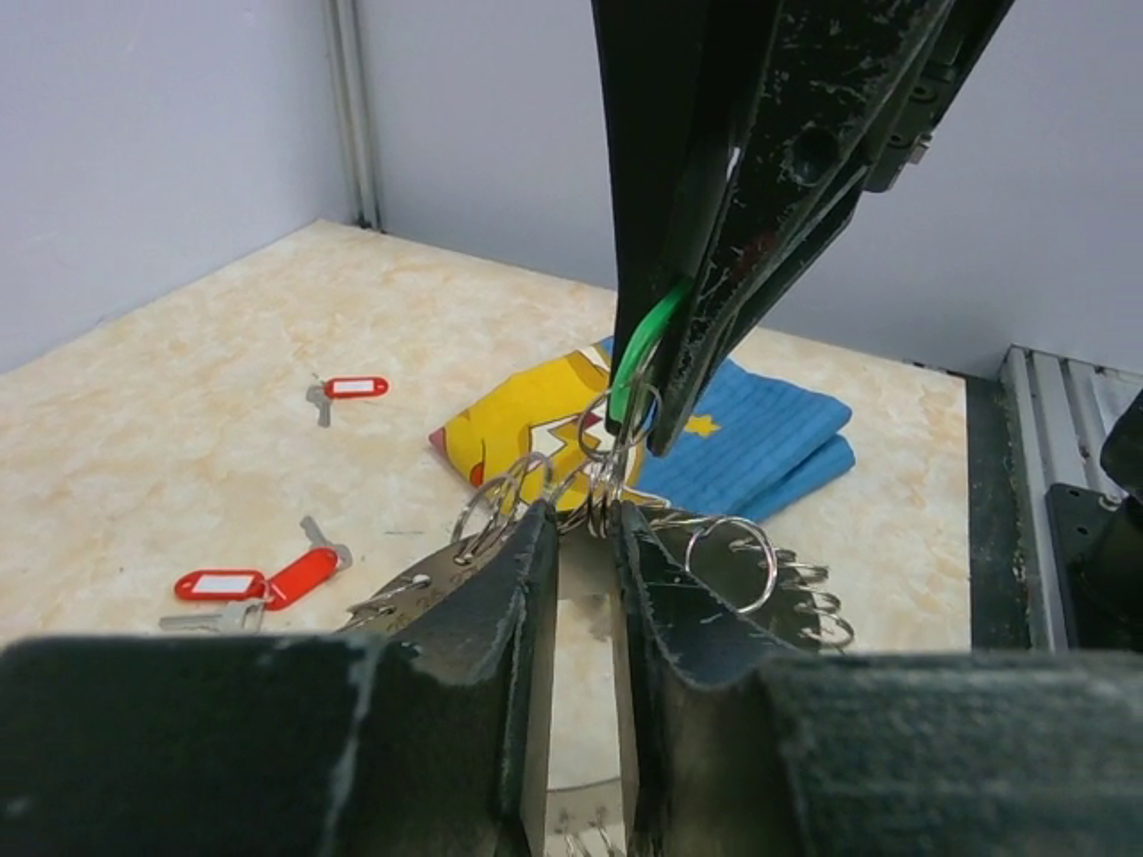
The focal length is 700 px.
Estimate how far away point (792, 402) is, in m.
0.500
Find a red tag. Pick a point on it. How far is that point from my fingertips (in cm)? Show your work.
Where the fingertips would meet: pixel (585, 519), depth ≈ 14.9 cm
Red tag: pixel (315, 566), depth ≈ 40.0 cm
Ahead = object depth - fingertip depth = 40.0 - 14.9 = 25.1 cm
Right of the fingertips ≈ -15.4 cm
Down from the fingertips ≈ 6.0 cm
Total distance = sqrt(ahead^2 + right^2 + down^2) = sqrt(25.1^2 + (-15.4)^2 + 6.0^2) = 30.1 cm
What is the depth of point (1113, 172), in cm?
55.5
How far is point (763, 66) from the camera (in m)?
0.111
